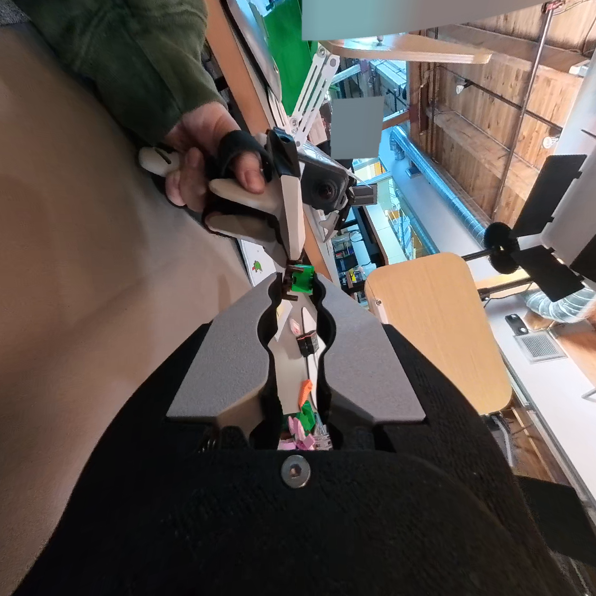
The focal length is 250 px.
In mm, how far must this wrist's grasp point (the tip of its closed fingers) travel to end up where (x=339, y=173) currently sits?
163

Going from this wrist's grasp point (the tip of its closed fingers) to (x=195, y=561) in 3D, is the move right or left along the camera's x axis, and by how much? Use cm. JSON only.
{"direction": "left", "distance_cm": 1.6}

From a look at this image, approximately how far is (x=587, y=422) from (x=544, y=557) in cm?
441.4

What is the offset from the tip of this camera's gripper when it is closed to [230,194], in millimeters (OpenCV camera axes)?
(-42, -52, 4)

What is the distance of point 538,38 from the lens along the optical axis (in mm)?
2820

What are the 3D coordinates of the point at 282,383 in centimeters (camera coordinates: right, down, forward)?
(-2.2, 12.1, 35.6)

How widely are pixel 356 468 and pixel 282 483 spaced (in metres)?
0.015

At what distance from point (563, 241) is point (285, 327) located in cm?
74.5

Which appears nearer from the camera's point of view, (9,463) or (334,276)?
(9,463)

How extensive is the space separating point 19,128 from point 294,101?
69.1 cm

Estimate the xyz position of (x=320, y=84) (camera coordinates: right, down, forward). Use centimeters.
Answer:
(3.9, -37.2, 43.6)

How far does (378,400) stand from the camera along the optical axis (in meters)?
0.068

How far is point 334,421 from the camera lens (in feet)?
0.248

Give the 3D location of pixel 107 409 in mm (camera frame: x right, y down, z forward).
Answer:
(-100, 58, 131)

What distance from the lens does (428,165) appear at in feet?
16.059

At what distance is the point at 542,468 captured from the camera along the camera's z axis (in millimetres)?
3084

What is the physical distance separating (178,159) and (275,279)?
0.142 m

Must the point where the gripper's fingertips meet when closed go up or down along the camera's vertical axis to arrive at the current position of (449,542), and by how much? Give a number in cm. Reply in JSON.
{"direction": "down", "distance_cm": 5.4}

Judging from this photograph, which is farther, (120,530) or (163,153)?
(163,153)

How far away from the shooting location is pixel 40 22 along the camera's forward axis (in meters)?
0.143

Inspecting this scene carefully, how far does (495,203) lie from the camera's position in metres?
4.244

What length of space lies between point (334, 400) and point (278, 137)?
0.187m

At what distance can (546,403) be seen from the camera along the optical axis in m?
3.008

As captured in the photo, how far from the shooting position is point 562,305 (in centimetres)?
245.8

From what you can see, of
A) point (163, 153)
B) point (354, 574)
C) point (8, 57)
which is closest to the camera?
point (354, 574)

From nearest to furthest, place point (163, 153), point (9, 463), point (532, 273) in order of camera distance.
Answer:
1. point (9, 463)
2. point (163, 153)
3. point (532, 273)

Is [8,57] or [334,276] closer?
[8,57]
